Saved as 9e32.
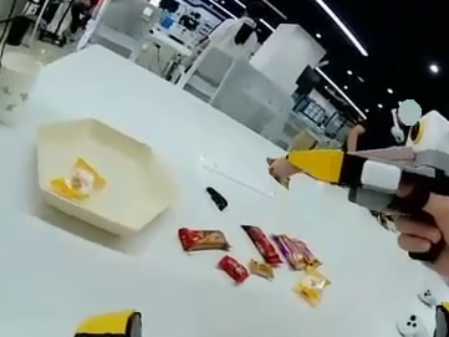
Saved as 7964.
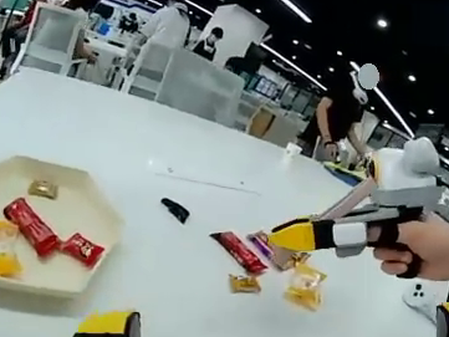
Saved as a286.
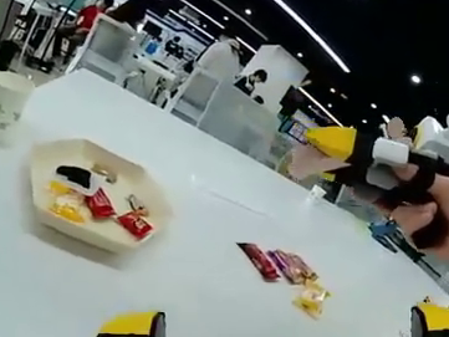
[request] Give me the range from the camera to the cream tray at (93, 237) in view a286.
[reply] 0.239 m
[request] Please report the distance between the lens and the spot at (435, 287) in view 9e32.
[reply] 0.929 m
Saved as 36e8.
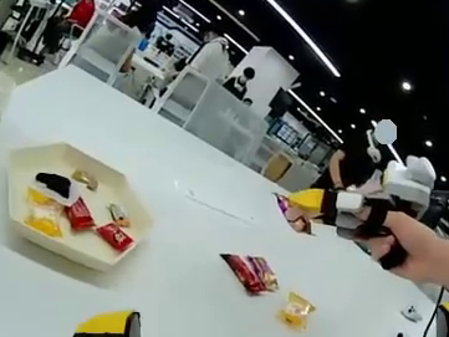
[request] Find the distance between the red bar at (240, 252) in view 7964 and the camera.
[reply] 0.361 m
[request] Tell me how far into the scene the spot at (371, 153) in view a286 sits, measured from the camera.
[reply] 0.204 m
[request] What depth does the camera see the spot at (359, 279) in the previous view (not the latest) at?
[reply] 0.611 m
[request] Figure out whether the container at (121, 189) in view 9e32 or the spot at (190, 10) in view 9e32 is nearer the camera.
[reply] the container at (121, 189) in view 9e32
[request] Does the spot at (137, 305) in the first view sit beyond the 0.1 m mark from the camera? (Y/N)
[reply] Y
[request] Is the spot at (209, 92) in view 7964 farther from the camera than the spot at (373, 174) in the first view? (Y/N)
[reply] Y
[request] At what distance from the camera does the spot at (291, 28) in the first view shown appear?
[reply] 4.765 m
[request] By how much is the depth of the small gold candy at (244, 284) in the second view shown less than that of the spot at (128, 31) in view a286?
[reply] 1.438 m
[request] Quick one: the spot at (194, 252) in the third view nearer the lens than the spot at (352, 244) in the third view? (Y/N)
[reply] Y
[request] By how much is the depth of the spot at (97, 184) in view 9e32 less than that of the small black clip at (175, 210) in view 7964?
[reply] 0.090 m
